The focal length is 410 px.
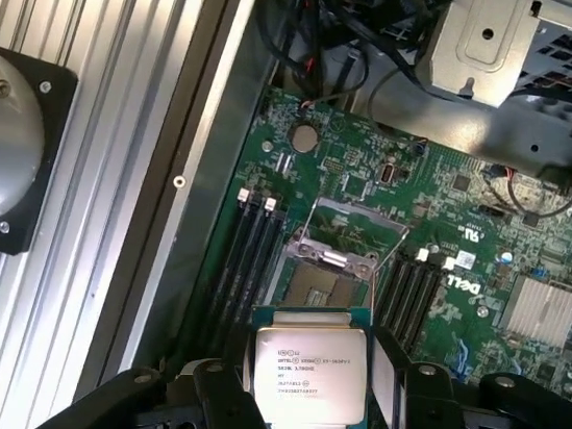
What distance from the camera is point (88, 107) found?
0.333 meters

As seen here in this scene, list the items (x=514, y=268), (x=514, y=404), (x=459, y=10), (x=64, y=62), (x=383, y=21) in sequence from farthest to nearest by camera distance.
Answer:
(x=64, y=62), (x=514, y=268), (x=383, y=21), (x=459, y=10), (x=514, y=404)

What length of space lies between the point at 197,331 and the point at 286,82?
205mm

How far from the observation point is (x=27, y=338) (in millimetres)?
340

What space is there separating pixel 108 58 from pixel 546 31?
1.012ft

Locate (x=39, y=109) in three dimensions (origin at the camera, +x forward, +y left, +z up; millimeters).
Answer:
(321, 197, 84)

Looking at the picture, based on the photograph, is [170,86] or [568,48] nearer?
[568,48]

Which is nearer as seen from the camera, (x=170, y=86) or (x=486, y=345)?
(x=486, y=345)

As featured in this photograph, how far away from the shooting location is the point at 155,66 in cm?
33.2

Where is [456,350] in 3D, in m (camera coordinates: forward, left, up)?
(0.310, -0.129, -0.103)

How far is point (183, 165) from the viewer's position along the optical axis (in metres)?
0.159

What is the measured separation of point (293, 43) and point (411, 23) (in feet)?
0.305

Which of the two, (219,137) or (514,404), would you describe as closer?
(514,404)

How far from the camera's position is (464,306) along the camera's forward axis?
0.309m

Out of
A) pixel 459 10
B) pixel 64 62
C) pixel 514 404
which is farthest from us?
pixel 64 62

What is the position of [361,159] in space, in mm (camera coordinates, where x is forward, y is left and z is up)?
(308, -56, 41)

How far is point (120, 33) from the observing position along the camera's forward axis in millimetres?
331

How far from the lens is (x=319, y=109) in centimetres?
30.7

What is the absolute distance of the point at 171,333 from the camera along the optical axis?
1.015 ft

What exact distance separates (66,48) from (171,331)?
0.245 m

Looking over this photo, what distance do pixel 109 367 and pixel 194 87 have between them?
115 millimetres

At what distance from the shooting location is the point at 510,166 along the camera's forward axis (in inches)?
12.57

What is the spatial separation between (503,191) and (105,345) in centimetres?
28.3
